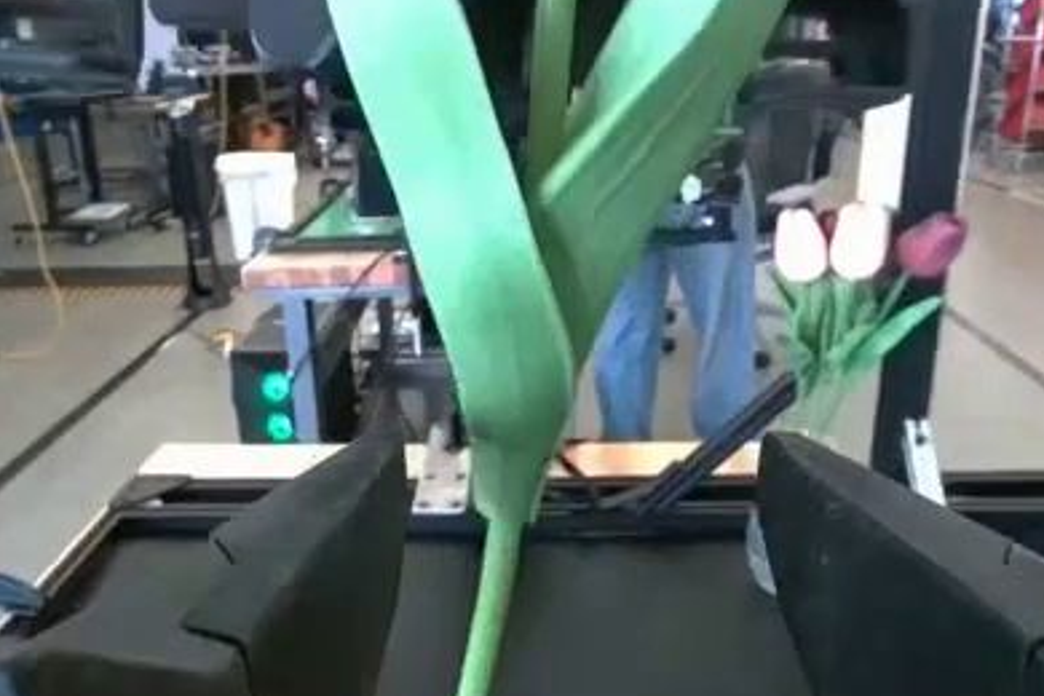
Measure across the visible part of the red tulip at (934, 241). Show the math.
Actual span ≈ 4.6 cm
Opposite edges: (904, 272), (959, 217)
Apparent span = √((959 − 904)² + (272 − 217)²) = 78 px
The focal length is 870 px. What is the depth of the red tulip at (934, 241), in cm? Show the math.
Distance = focal length × actual span / apparent span = 870 × 4.6 / 78 = 51.3 cm
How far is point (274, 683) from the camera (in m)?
0.06
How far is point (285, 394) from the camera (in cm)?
237.1
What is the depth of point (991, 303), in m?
3.91
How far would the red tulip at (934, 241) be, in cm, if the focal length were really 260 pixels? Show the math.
Distance = focal length × actual span / apparent span = 260 × 4.6 / 78 = 15.3 cm
